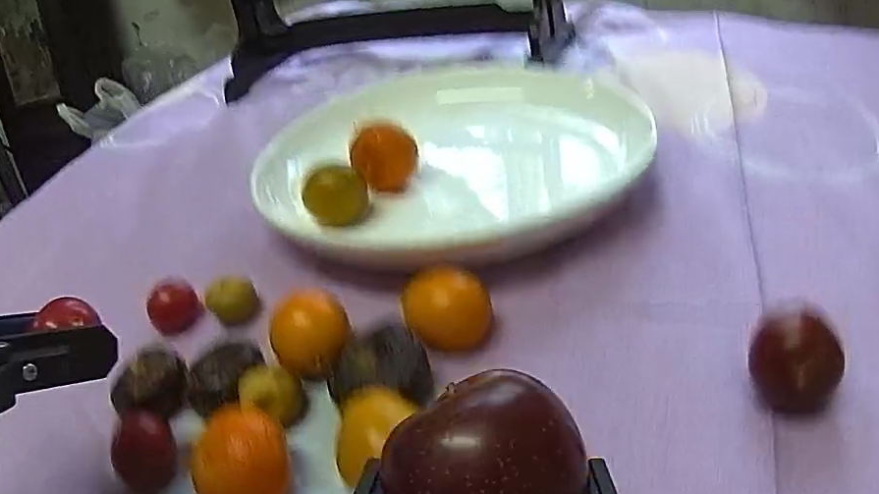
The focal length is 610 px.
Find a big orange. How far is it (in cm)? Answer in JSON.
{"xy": [448, 312], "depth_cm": 25.8}
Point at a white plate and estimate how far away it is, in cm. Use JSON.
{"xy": [524, 152], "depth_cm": 39.3}
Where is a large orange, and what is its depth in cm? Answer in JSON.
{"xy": [241, 471], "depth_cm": 19.9}
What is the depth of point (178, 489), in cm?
22.7
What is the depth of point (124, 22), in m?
1.365
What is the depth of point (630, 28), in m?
0.570
